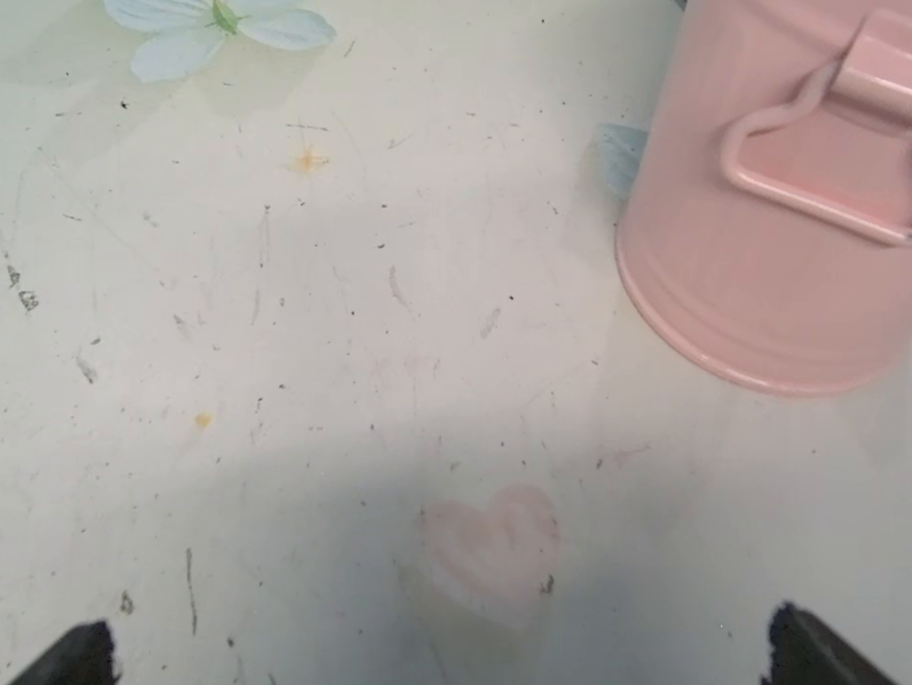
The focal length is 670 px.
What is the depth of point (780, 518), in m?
0.17
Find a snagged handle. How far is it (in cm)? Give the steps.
Position in the image: (899, 70)
Edge pixels: (827, 222), (898, 15)
Span in pixels = √((898 − 827)² + (222 − 15)²) = 219 px
True span ≈ 4.2 cm
Distance from the camera = focal length × true span / span in pixels = 670 × 4.2 / 219 = 12.8 cm
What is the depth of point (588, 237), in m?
0.23
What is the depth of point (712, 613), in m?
0.16
